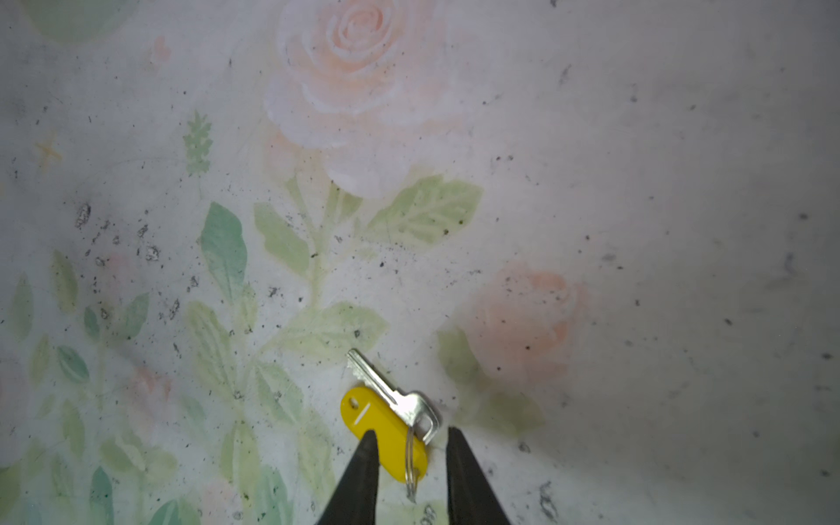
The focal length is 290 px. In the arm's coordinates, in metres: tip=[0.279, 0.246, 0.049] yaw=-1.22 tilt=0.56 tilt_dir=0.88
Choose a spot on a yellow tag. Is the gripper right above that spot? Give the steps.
Yellow tag: pixel (365, 411)
Going straight down, the gripper lands at: (435, 398)
Error right in the image ≈ -0.032 m
Error up in the image ≈ -0.007 m
Image right, in the arm's axes = (cos(yaw), sin(yaw)) = (cos(-1.22), sin(-1.22)) = (0.344, -0.939)
Image up, in the arm's axes = (-sin(yaw), cos(yaw)) = (0.939, 0.344)
Move = error right · image right + error up · image up = -0.032 · (0.344, -0.939) + (-0.007) · (0.939, 0.344) = (-0.018, 0.028) m
New position = tip + move = (0.279, 0.246) + (-0.018, 0.028) = (0.261, 0.274) m
Length of the move = √((-0.018)² + 0.028²) = 0.033 m
Lined up (within 0.02 m)? 0.033 ≥ 0.02, so no
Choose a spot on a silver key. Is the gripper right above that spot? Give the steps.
Silver key: pixel (409, 405)
Going straight down, the gripper lands at: (435, 398)
Error right in the image ≈ -0.012 m
Error up in the image ≈ -0.004 m
Image right, in the arm's axes = (cos(yaw), sin(yaw)) = (cos(-1.22), sin(-1.22)) = (0.344, -0.939)
Image up, in the arm's axes = (-sin(yaw), cos(yaw)) = (0.939, 0.344)
Move = error right · image right + error up · image up = -0.012 · (0.344, -0.939) + (-0.004) · (0.939, 0.344) = (-0.008, 0.010) m
New position = tip + move = (0.279, 0.246) + (-0.008, 0.010) = (0.271, 0.256) m
Length of the move = √((-0.008)² + 0.010²) = 0.013 m
Lined up (within 0.02 m)? 0.013 < 0.02, so yes
